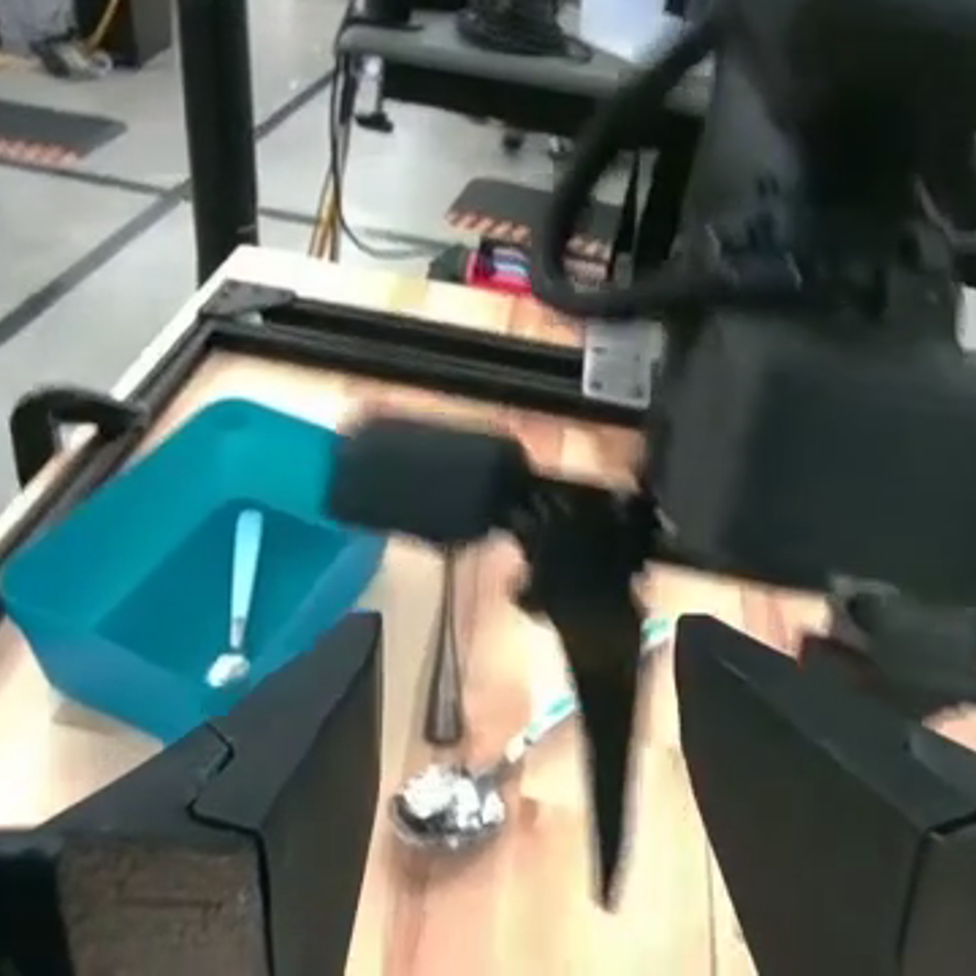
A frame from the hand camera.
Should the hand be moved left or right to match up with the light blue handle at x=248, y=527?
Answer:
Left
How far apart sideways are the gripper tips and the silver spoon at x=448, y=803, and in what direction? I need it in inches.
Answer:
Left 0.5 inches
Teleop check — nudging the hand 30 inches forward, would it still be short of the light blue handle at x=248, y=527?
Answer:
Nope
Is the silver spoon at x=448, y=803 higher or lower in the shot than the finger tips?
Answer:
Lower
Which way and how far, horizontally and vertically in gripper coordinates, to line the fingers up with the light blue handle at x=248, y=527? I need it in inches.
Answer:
Left 5.1 inches, down 5.3 inches
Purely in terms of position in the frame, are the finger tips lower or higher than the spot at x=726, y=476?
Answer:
Lower
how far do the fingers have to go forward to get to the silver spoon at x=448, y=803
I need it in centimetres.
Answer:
Approximately 21.2 centimetres
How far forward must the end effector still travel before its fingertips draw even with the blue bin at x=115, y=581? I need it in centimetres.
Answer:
Approximately 31.6 centimetres
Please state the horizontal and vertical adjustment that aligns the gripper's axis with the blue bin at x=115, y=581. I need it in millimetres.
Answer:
Left 187 millimetres, down 142 millimetres
